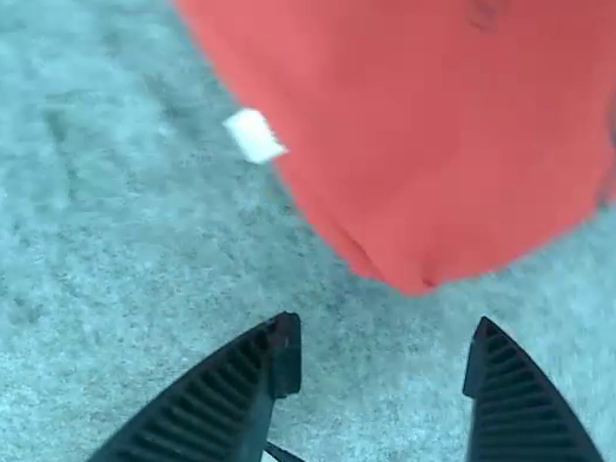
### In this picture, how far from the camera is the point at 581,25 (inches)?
5.5 inches

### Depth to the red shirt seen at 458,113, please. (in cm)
14.6 centimetres

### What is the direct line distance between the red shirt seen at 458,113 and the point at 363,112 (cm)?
2.7 centimetres

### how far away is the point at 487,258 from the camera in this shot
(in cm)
16.2 centimetres

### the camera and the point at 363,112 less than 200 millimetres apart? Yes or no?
yes

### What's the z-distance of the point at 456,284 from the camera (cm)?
21.4 centimetres

